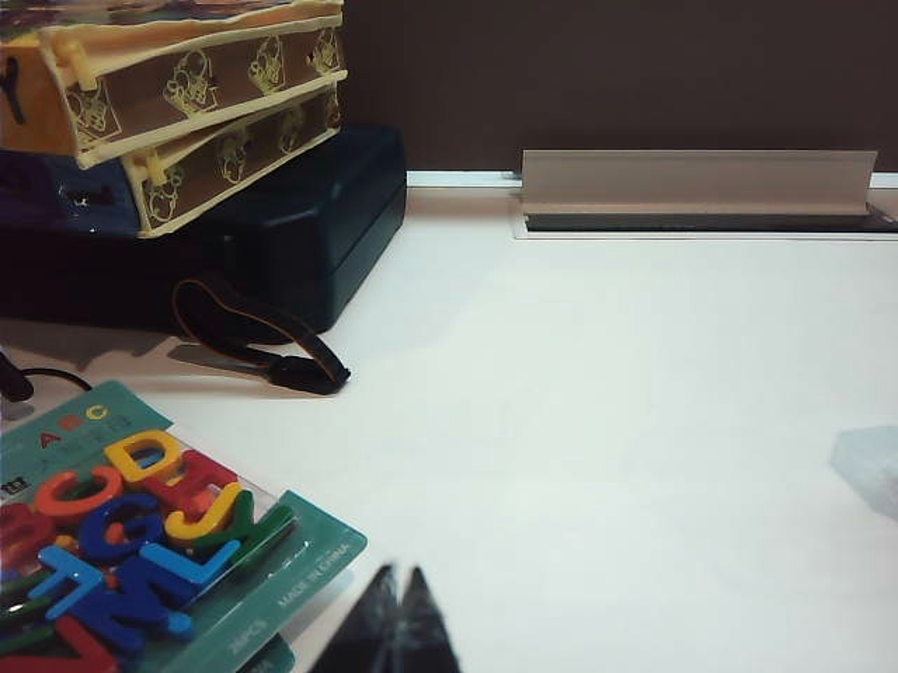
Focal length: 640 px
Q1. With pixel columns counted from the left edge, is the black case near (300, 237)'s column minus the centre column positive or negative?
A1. negative

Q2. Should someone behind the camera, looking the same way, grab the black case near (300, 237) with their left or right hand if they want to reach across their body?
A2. right

